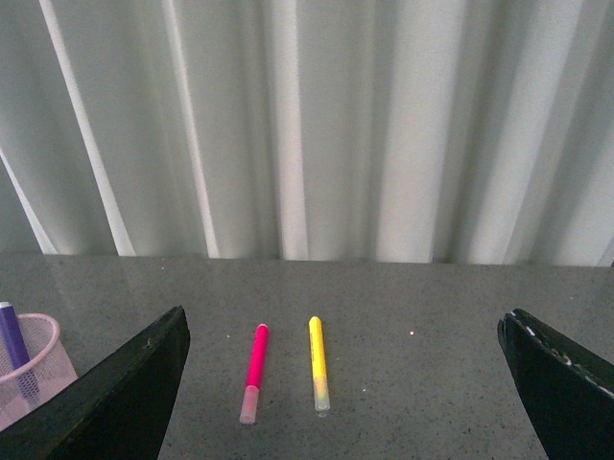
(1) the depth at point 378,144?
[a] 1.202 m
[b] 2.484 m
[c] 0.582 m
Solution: [c]
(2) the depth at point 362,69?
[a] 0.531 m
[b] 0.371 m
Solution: [a]
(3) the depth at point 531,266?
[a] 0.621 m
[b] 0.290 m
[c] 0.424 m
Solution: [a]
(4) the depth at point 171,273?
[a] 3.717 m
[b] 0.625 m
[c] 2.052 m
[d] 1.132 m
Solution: [b]
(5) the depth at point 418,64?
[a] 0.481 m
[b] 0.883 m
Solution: [a]
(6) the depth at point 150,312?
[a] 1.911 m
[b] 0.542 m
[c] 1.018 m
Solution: [b]
